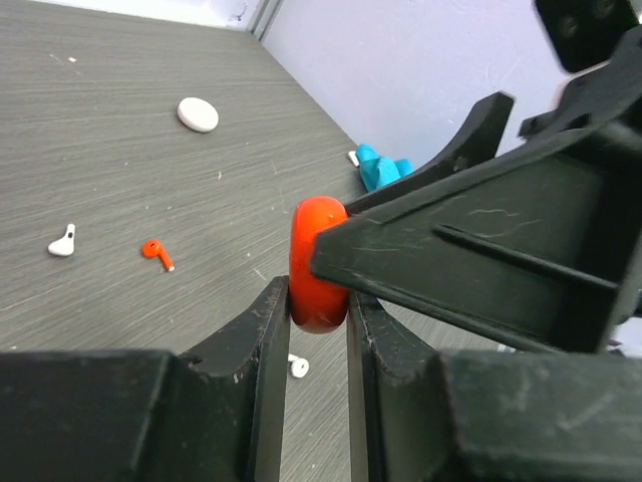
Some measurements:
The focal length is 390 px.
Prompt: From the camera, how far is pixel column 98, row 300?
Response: It's about 11.7 inches away.

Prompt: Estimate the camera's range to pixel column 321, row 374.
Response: Maybe 14.4 inches.

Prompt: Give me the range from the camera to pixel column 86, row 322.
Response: I'd estimate 11.1 inches.

